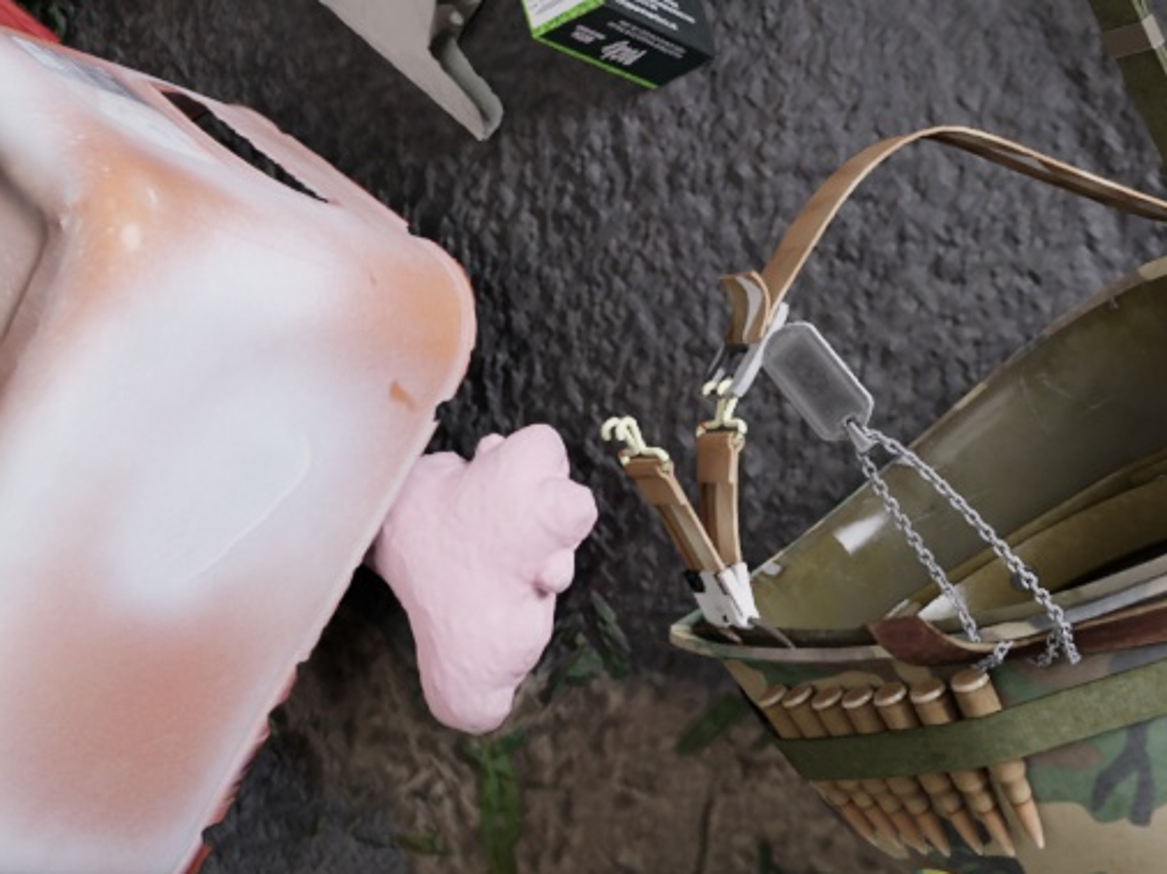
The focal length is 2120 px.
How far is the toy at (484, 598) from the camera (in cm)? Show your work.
Opposite edges: (559, 433), (425, 701)
Physical size ≈ 9.9 cm
Apparent size = √((559 − 425)² + (701 − 433)²) = 300 px
Distance = focal length × physical size ÷ apparent size = 2120 × 9.9 ÷ 300 = 70.0 cm
